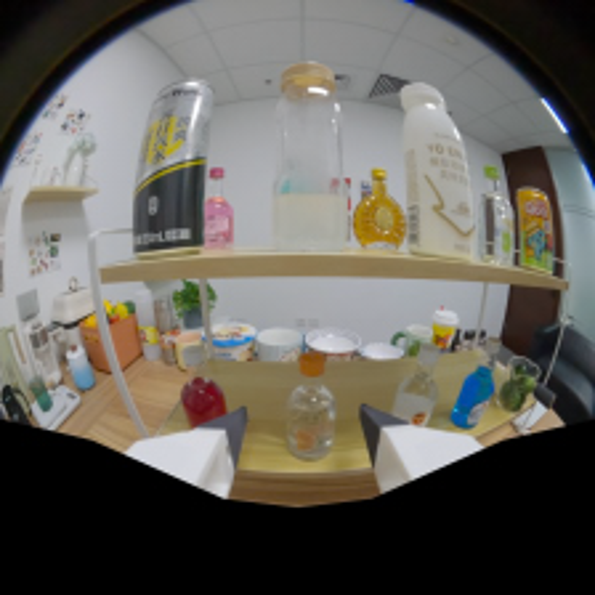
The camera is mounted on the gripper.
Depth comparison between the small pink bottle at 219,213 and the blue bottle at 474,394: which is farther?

The small pink bottle.

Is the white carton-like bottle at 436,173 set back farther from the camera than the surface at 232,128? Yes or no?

No.

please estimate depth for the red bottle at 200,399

6.3 inches.

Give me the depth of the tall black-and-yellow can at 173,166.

4.4 inches.

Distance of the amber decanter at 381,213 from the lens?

8.9 inches.

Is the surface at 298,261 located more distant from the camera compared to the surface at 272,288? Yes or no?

No.

